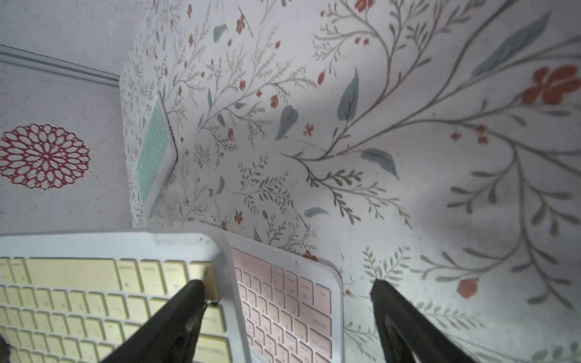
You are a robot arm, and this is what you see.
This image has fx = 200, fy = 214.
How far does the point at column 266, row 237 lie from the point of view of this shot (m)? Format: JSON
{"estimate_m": 0.21}
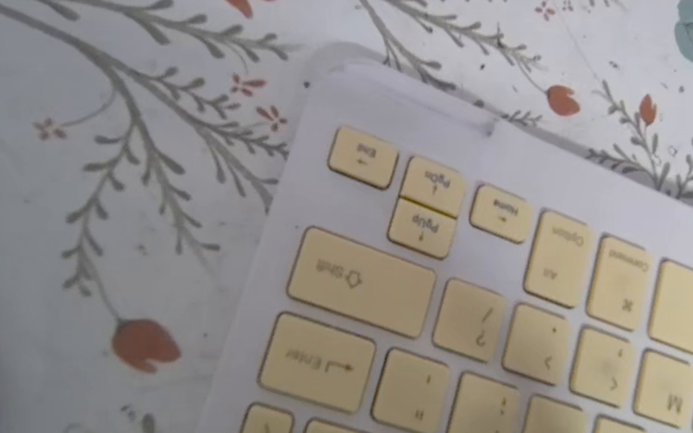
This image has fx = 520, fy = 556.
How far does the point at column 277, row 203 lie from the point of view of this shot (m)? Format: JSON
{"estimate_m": 0.10}
